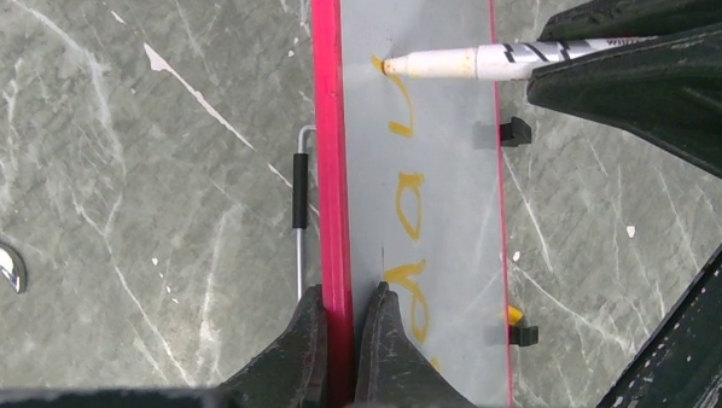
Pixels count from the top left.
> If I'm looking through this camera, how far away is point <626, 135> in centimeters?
43.1
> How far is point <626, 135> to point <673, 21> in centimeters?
33.8
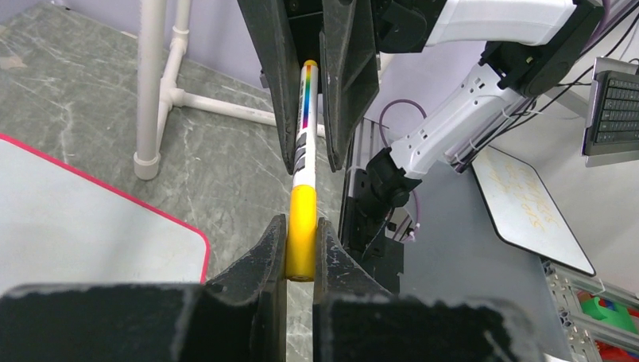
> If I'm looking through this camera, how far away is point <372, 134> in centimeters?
85.5
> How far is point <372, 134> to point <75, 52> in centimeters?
64.5
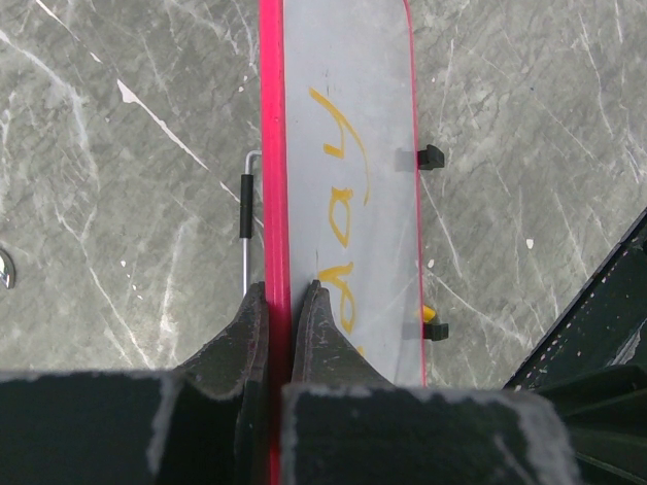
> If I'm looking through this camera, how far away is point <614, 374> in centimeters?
21.6
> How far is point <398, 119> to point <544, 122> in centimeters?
21.4
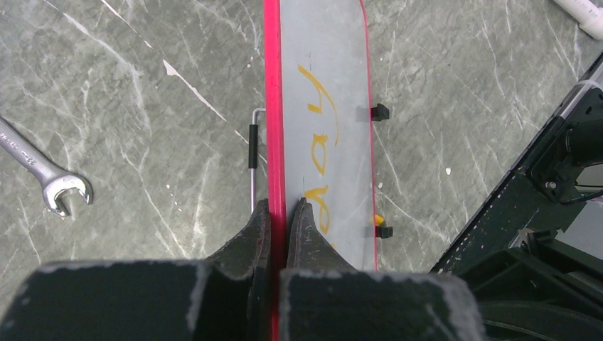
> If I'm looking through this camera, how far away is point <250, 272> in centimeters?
6.7
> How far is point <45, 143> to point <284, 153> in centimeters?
33.1
